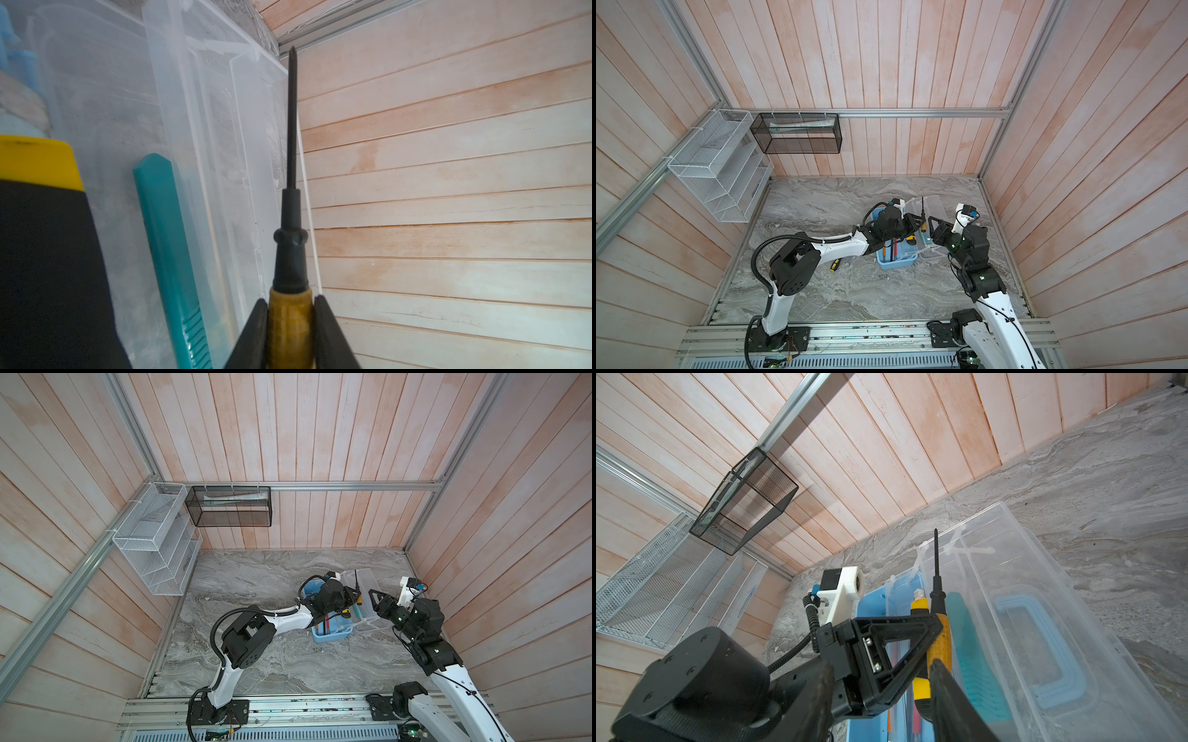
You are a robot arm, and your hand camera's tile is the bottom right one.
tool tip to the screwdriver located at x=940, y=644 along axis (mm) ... 67
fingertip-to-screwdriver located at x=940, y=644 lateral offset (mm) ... right by 57
